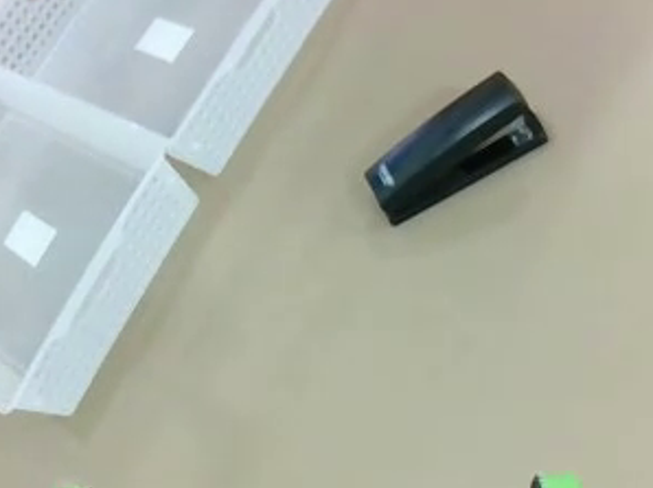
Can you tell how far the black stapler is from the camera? 474 mm
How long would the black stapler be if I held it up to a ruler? 111 mm
